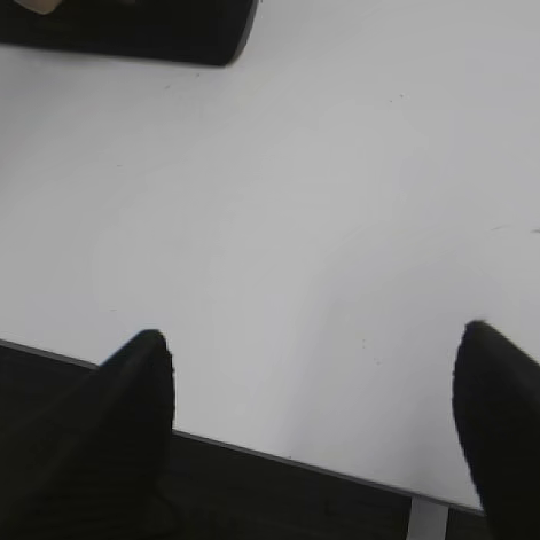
**Question:** So how far away from us is the black bag at (124, 30) in this picture?
**Answer:** 42.6cm

**Question:** Tell me the up/down offset of the black bag at (124, 30) relative to the end effector's line of sight in the wrist image.
**Answer:** 5.0cm up

**Question:** gripper has to go left to reach the black bag at (124, 30)? Write 1 for yes and 0 for no.
**Answer:** 1

